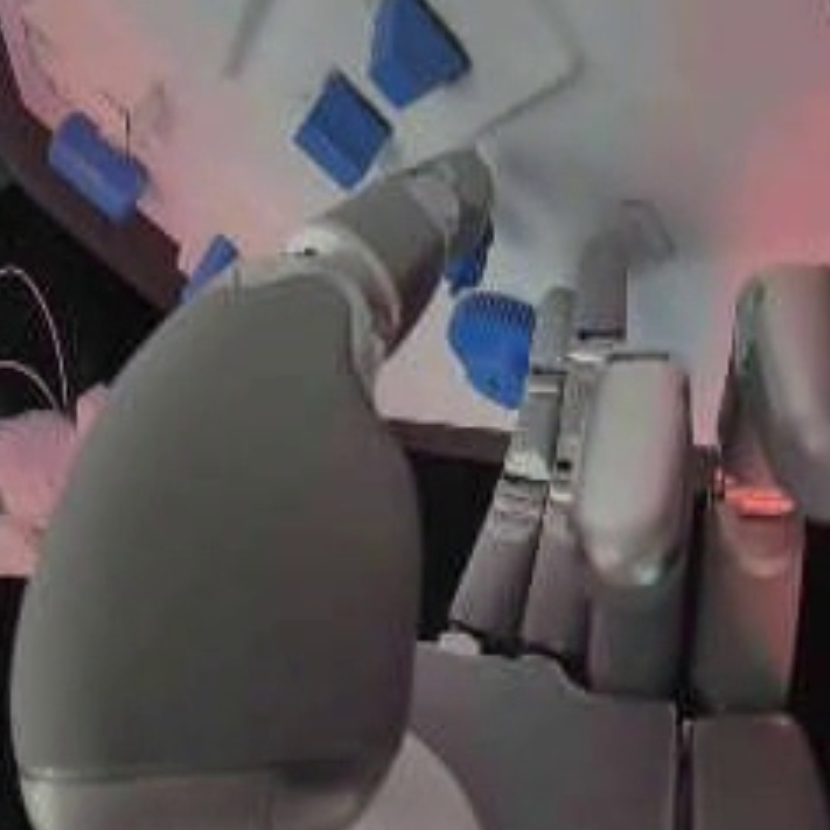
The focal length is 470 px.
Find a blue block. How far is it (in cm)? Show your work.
Pixel: (415, 50)
Edge pixels: (378, 10), (435, 85)
Span in the image = sqrt((435 - 378)^2 + (85 - 10)^2) = 94 px
Real span ≈ 1.8 cm
Distance = focal length * real span / span in the image = 470 * 1.8 / 94 = 9.0 cm
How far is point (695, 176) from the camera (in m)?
0.102
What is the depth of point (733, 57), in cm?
7.5
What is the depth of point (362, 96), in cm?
12.3
